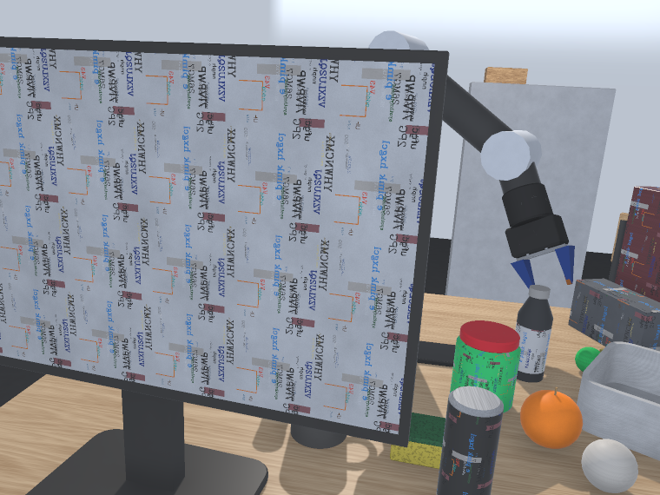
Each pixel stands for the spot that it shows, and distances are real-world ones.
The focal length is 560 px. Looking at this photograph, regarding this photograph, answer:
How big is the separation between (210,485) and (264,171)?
13.67 inches

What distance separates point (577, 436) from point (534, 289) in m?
0.235

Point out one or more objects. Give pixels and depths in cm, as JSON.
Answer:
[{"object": "jar", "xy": [487, 359], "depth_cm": 73.4}, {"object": "bottle", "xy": [534, 333], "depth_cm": 84.1}, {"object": "ball", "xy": [610, 465], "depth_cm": 59.9}, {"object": "box", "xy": [620, 315], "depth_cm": 97.3}]

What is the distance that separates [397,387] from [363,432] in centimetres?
5.5

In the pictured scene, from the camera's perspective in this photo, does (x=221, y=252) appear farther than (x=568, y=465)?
No

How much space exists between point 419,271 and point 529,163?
611 millimetres

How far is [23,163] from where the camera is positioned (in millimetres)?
508

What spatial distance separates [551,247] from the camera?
0.942 m

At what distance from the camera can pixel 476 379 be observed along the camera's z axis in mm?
747

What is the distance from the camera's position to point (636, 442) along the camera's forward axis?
699 mm

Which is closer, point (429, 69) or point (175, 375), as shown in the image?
point (429, 69)

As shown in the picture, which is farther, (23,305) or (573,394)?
(573,394)

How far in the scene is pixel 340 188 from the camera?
43.6 cm

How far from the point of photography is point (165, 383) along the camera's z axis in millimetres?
527

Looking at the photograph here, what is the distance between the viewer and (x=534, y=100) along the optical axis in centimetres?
268.3

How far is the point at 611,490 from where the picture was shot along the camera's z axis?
60.4 centimetres

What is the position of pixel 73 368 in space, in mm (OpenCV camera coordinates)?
(-256, 121, 552)

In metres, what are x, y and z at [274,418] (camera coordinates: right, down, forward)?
(-0.050, 0.156, 0.505)
